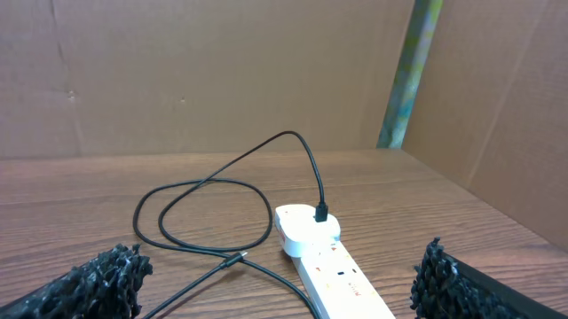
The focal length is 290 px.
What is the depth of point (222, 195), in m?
0.471
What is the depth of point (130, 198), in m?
0.439
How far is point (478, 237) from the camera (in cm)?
42.6
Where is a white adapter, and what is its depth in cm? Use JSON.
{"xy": [343, 295], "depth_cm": 28.0}
